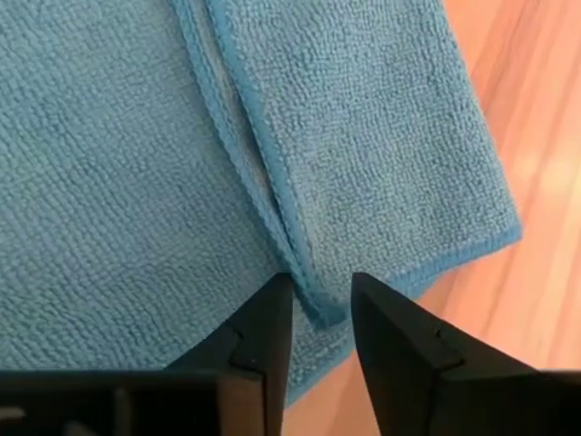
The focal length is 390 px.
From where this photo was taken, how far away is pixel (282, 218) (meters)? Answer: 0.12 metres
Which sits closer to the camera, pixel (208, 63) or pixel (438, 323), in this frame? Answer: pixel (438, 323)
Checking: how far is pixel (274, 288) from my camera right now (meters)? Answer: 0.09 metres
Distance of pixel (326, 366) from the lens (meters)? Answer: 0.12 metres
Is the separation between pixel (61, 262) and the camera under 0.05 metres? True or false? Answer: false
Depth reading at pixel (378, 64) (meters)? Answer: 0.14 metres
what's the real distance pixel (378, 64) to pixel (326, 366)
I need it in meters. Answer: 0.10 metres
